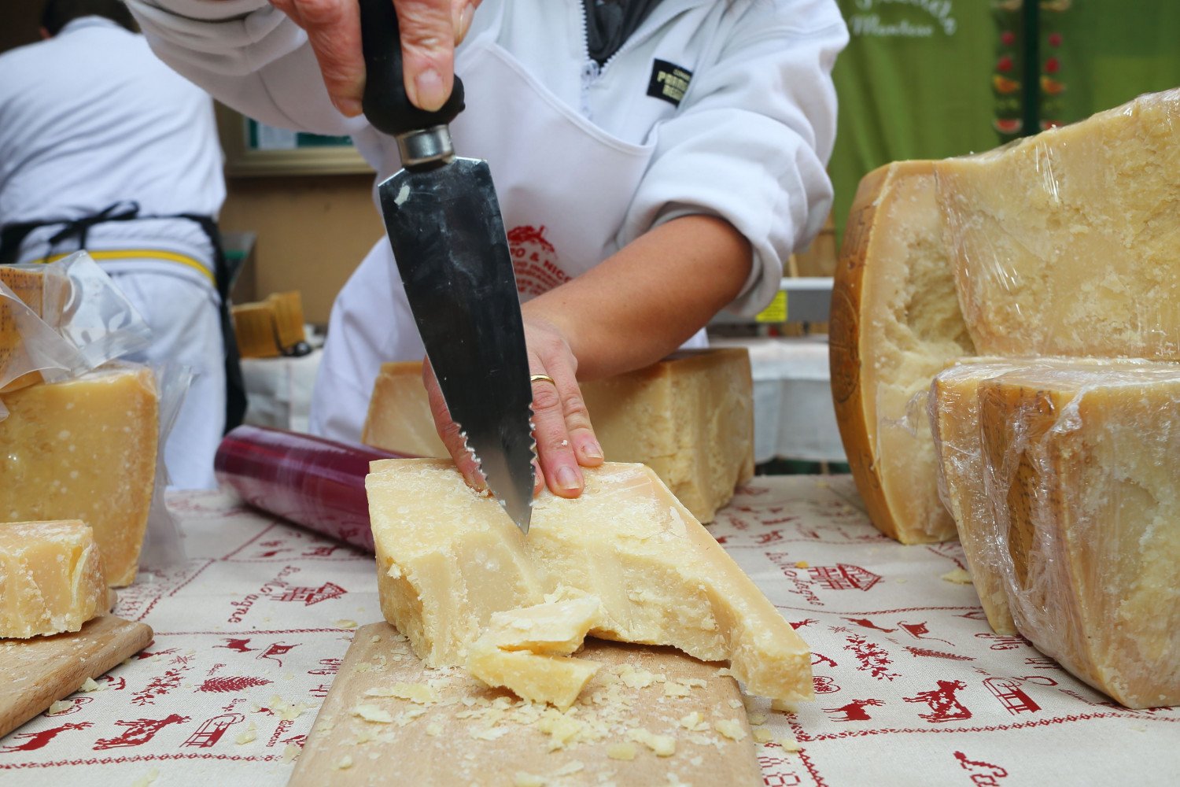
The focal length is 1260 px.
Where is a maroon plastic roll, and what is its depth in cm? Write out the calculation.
Pixel: (301, 478)
Edge pixels: (219, 447), (367, 506)
Apparent size = √((367 − 219)² + (506 − 447)²) = 159 px
Actual size ≈ 10.6 cm
Distance from the camera = focal length × actual size ÷ apparent size = 1260 × 10.6 ÷ 159 = 84.0 cm
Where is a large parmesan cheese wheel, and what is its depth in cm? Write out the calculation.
Pixel: (894, 346)
Edge pixels: (894, 165), (894, 537)
Apparent size = 537 − 165 = 372 px
Actual size ≈ 23.3 cm
Distance from the camera = focal length × actual size ÷ apparent size = 1260 × 23.3 ÷ 372 = 78.9 cm
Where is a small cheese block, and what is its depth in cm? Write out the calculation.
Pixel: (571, 558)
Edge pixels: (373, 526), (805, 643)
Apparent size = √((805 − 373)² + (643 − 526)²) = 448 px
Actual size ≈ 21.2 cm
Distance from the camera = focal length × actual size ÷ apparent size = 1260 × 21.2 ÷ 448 = 59.6 cm
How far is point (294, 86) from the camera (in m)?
0.865
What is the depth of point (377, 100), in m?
0.601
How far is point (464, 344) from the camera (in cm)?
61.6
